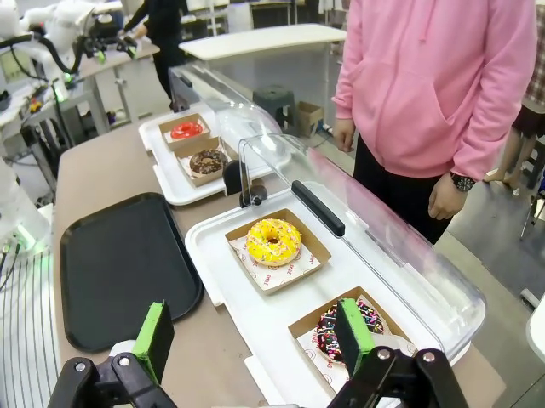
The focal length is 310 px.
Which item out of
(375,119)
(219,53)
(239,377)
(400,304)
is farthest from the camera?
(219,53)

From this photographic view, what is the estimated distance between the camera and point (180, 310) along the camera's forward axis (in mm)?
462

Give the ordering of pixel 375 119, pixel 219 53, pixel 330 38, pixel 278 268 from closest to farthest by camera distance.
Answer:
pixel 278 268 < pixel 375 119 < pixel 219 53 < pixel 330 38

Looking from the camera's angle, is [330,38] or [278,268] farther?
[330,38]

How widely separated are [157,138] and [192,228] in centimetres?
44.1

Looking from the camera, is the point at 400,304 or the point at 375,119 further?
the point at 375,119

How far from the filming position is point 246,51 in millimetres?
1630

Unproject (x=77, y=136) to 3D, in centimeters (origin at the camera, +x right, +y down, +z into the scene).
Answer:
(-166.0, -62.9, 220.7)

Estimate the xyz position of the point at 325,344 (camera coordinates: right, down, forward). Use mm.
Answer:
(70, 179, 379)

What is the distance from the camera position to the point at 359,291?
43.8 centimetres

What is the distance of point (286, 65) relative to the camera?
2.047 meters

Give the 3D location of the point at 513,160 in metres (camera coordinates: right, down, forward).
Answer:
(1.564, -0.325, 1.548)

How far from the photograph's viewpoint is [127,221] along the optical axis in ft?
2.046

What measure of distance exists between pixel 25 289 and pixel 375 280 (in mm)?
872

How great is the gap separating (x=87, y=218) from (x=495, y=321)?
1.542 meters

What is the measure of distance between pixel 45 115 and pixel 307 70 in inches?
70.96

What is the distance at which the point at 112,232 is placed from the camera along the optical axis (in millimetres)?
603

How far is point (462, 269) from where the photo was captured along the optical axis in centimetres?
126.5

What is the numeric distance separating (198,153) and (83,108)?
2.584 metres

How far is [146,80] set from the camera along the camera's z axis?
283.0cm

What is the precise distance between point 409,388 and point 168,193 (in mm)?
640

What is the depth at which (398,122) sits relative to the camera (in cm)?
64.1

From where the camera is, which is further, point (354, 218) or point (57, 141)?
point (57, 141)
